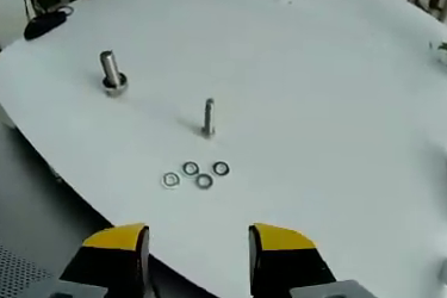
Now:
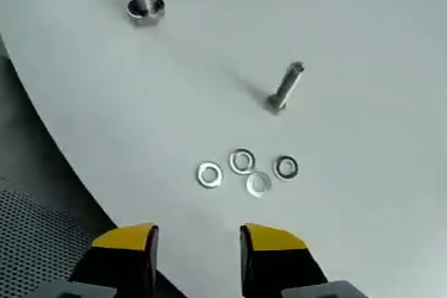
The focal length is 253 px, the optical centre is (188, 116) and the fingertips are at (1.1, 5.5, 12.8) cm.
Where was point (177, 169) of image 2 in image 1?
[148, 180]
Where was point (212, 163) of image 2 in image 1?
[171, 173]
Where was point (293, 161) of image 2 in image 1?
[225, 164]
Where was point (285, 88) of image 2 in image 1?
[208, 119]
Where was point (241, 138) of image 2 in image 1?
[188, 155]
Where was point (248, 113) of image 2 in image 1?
[190, 140]
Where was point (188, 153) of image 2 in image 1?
[154, 169]
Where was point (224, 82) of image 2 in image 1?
[174, 123]
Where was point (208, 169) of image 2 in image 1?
[168, 177]
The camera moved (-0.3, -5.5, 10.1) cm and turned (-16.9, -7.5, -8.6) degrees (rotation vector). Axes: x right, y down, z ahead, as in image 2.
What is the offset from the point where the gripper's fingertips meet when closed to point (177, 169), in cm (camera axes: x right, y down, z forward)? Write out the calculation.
Match in image 1: (148, 180)
Lens distortion: small
With the camera's turn undone = (148, 180) rotated by (16.9, 7.5, 8.6) degrees = (179, 100)
Shift in y = 100 - 169 = -69 px
Pixels from centre = 100 - 116 = -16 px
Depth = (focal length * move down - pixels from centre * move ahead) / shift = (253 * (-5.5) - (-16) * 10.1) / (-69) = (-1391.5 - (-161.6)) / (-69) = -1229.9 / (-69) = 17.8 cm
Right of the camera = (x - centre x) * depth / focal length = (177 - 188) * 17.8 / 253 = -0.8 cm
Down from the camera = (y - centre y) * depth / focal length = (169 - 116) * 17.8 / 253 = 3.7 cm
Offset = (right, down, depth) - fingertips = (-0.8, 3.7, 17.8) - (1.1, 5.5, 12.8) = (-1.9, -1.8, 5.0) cm
Would the fingertips close on that exact spot? no
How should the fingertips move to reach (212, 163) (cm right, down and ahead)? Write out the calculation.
Match in image 1: (171, 173)
Lens distortion: small
With the camera's turn undone = (171, 173) rotated by (16.9, 7.5, 8.6) degrees = (202, 97)
Shift in y = 97 - 163 = -66 px
Pixels from centre = 97 - 116 = -19 px
Depth = (focal length * move down - pixels from centre * move ahead) / shift = (253 * (-5.5) - (-19) * 10.1) / (-66) = (-1391.5 - (-191.9)) / (-66) = -1199.6 / (-66) = 18.2 cm
Right of the camera = (x - centre x) * depth / focal length = (212 - 188) * 18.2 / 253 = 1.7 cm
Down from the camera = (y - centre y) * depth / focal length = (163 - 116) * 18.2 / 253 = 3.4 cm
Offset = (right, down, depth) - fingertips = (1.7, 3.4, 18.2) - (1.1, 5.5, 12.8) = (0.6, -2.1, 5.4) cm
Would the fingertips close on that exact spot? no
